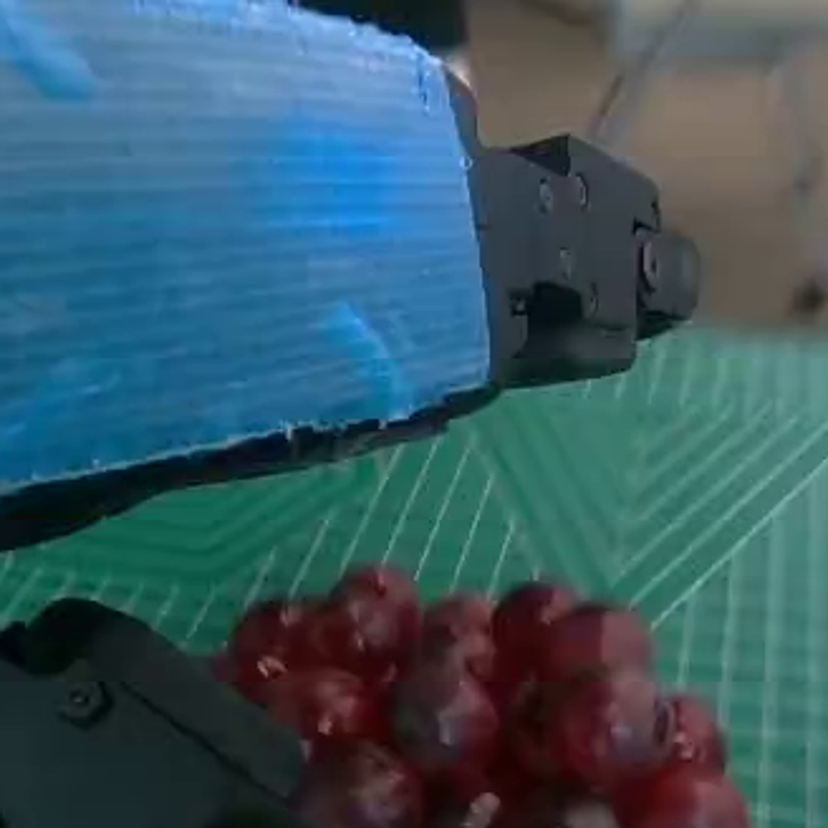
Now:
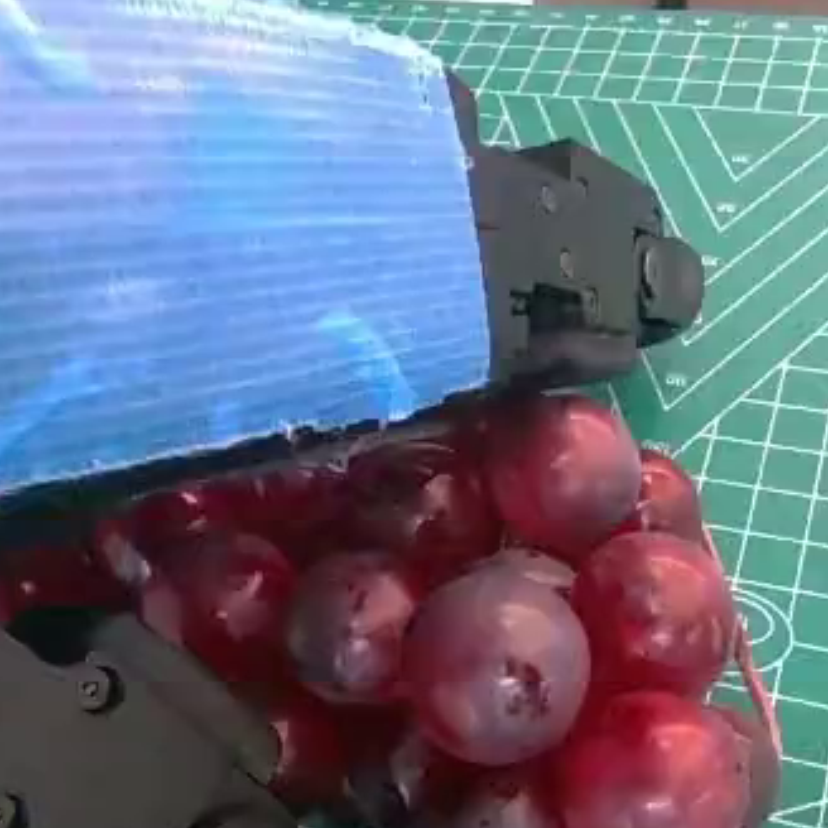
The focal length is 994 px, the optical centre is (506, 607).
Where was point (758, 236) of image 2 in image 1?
[658, 499]
